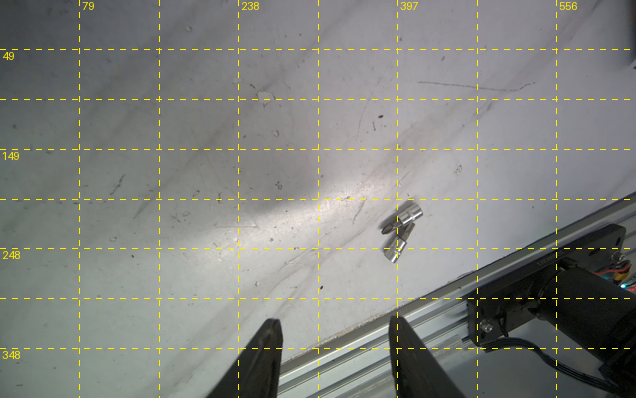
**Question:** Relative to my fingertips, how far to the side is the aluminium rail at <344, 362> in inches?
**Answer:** 0.7 to the right

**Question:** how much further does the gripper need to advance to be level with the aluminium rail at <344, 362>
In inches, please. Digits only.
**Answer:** 2.4

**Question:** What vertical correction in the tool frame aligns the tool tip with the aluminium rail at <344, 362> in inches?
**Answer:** 5.4 down

